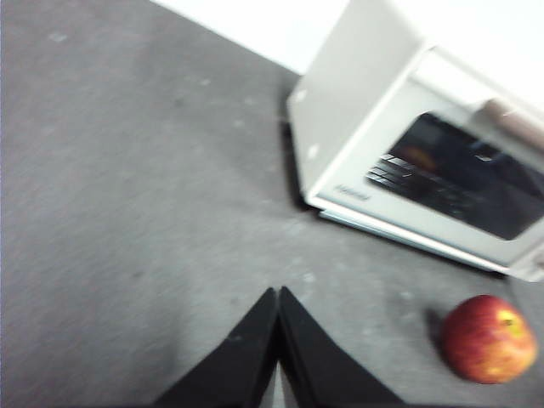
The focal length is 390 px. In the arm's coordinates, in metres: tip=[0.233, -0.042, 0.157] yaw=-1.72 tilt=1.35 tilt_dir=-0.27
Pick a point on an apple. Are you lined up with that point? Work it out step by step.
Apple: pixel (489, 339)
Where the gripper would land if lowered straight down: below the picture
Gap right in the picture ≈ 0.252 m
Gap up in the picture ≈ 0.126 m
Picture right, in the arm's axes = (cos(yaw), sin(yaw)) = (cos(-1.72), sin(-1.72)) = (-0.149, -0.989)
Picture up, in the arm's axes = (-sin(yaw), cos(yaw)) = (0.989, -0.149)
Move = gap right * picture right + gap up * picture up = 0.252 * (-0.149, -0.989) + 0.126 * (0.989, -0.149) = (0.087, -0.268) m
Target = tip + move = (0.233, -0.042) + (0.087, -0.268) = (0.320, -0.310) m
Distance to move = sqrt(0.087^2 + (-0.268)^2) = 0.282 m
Lined up (within 0.02 m)? 0.282 >= 0.02, so no
